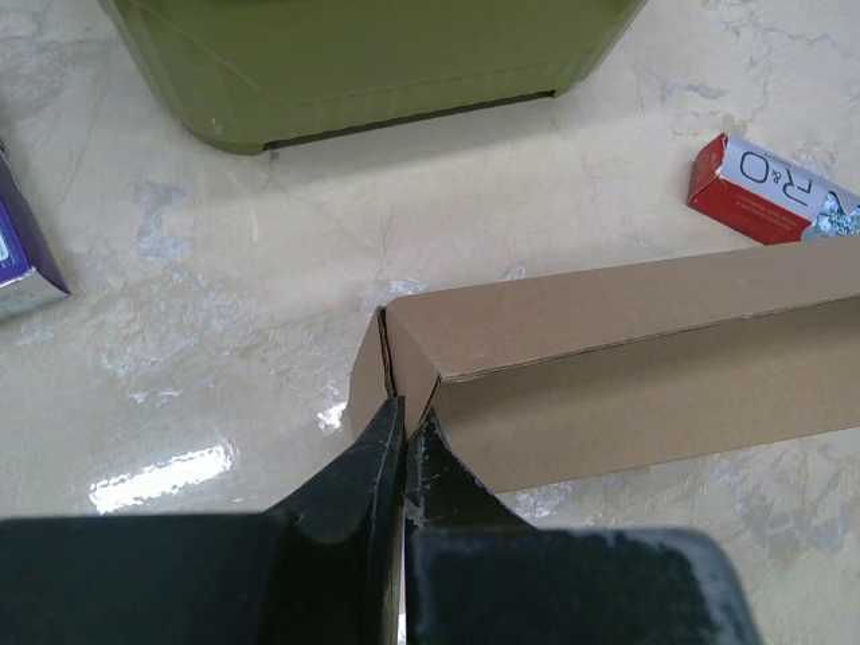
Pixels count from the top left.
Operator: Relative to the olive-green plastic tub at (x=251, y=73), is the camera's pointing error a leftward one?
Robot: no
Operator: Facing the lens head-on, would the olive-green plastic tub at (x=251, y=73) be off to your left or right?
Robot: right
